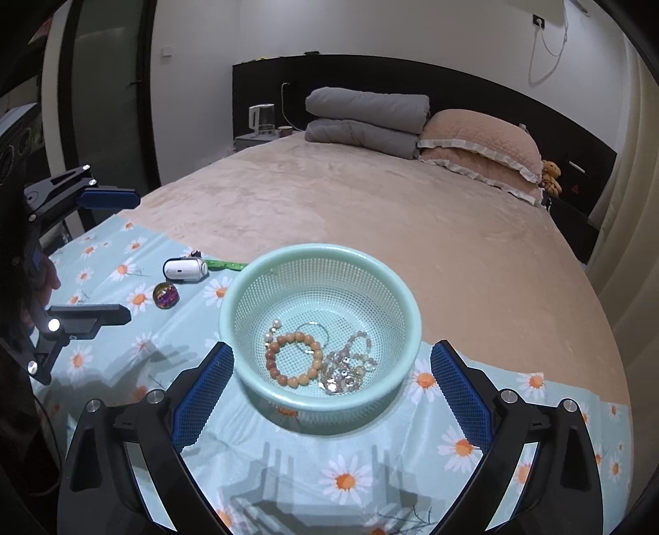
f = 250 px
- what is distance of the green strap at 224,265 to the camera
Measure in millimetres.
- 395 millimetres.
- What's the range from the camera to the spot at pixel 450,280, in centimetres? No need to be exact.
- 42 centimetres.
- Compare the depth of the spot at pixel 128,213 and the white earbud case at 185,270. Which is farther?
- The spot at pixel 128,213.
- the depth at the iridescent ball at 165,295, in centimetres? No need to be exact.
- 33 centimetres.
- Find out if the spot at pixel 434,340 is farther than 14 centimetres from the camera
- Yes.
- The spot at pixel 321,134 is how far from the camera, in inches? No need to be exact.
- 47 inches.
